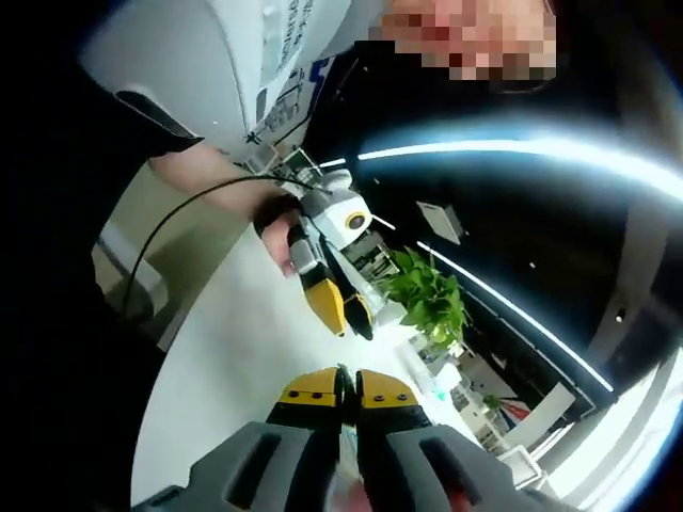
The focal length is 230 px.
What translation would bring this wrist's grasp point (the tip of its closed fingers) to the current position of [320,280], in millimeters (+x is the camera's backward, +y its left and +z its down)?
(-70, 40, -40)

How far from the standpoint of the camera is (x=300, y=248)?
0.707ft

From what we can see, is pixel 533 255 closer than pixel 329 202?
No

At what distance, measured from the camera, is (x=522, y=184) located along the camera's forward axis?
6.316ft

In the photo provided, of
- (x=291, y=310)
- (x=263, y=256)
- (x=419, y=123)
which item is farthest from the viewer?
(x=419, y=123)

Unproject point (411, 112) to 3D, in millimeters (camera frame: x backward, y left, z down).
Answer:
(-2722, -859, -2219)

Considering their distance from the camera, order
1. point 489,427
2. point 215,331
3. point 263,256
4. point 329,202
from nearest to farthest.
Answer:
point 215,331
point 329,202
point 263,256
point 489,427

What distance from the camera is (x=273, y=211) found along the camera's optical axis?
0.932ft

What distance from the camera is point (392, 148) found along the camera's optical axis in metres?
3.66

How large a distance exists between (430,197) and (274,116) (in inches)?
127.14

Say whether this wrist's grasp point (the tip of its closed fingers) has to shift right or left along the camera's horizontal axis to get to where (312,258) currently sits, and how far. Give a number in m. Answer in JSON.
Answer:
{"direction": "left", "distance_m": 0.049}

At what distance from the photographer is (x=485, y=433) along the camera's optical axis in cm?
203.5

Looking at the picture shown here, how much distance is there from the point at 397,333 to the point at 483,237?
11.222 ft

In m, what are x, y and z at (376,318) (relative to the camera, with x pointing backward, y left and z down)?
(-0.763, -0.080, 0.191)

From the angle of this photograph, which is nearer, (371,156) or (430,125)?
(430,125)

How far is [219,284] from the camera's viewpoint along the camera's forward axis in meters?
0.24

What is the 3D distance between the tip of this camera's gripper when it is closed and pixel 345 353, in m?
0.32

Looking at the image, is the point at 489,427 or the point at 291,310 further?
the point at 489,427

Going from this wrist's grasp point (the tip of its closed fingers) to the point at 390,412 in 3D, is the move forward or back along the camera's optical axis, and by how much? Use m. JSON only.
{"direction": "back", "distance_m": 0.060}

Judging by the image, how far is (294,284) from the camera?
467 millimetres

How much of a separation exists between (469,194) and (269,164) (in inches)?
119.82

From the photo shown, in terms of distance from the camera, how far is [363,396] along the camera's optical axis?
0.267 ft

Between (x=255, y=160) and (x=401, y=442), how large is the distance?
3751 millimetres

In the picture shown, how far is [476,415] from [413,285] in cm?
289.4

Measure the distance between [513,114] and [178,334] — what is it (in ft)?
8.53

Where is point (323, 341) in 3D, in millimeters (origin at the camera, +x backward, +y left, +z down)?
(-383, 52, 140)

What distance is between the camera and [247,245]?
384mm
